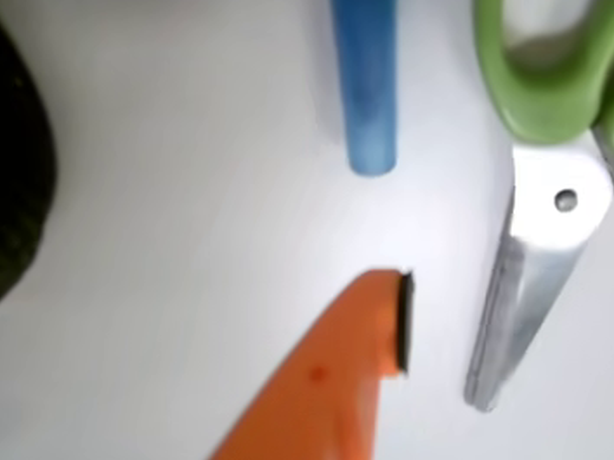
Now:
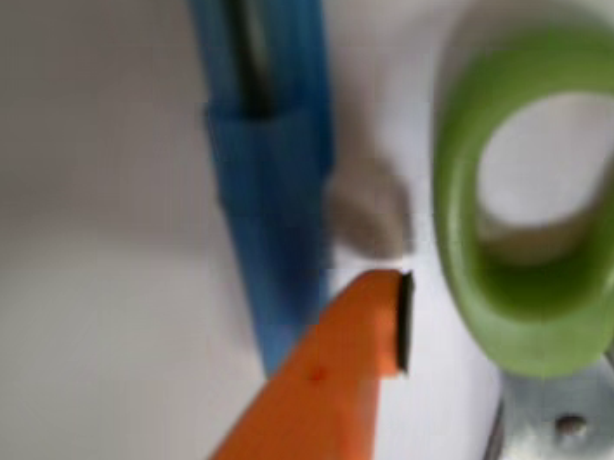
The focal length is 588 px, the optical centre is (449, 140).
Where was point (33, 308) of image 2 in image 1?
[183, 94]
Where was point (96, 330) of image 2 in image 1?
[226, 115]
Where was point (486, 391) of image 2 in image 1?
[505, 180]
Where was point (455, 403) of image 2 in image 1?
[481, 191]
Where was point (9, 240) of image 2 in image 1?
[175, 35]
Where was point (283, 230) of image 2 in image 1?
[372, 15]
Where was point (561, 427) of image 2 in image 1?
[560, 201]
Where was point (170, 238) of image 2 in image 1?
[287, 37]
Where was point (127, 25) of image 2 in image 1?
out of view
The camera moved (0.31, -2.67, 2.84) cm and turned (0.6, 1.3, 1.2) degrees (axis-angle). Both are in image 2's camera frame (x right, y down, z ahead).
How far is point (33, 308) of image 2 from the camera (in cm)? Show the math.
Same point in image 1: (183, 94)
Lens distortion: small
Corrected for the turn = (183, 94) rotated by (-0.6, -1.3, -1.2) degrees = (166, 106)
Parallax in y = 106 - 308 = -202 px
Pixels from centre = 106 - 140 = -34 px
Depth = (focal length * move down - pixels from centre * move ahead) / parallax = (588 * (-2.67) - (-34) * 2.84) / (-202) = (-1569.96 - (-96.56)) / (-202) = -1473.4 / (-202) = 7.3 cm
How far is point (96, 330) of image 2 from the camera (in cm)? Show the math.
Same point in image 1: (226, 115)
Lens distortion: small
Corrected for the turn = (226, 115) rotated by (-0.6, -1.3, -1.2) degrees = (210, 126)
Parallax in y = 126 - 330 = -204 px
Pixels from centre = 126 - 140 = -14 px
Depth = (focal length * move down - pixels from centre * move ahead) / parallax = (588 * (-2.67) - (-14) * 2.84) / (-204) = (-1569.96 - (-39.76)) / (-204) = -1530.2 / (-204) = 7.5 cm
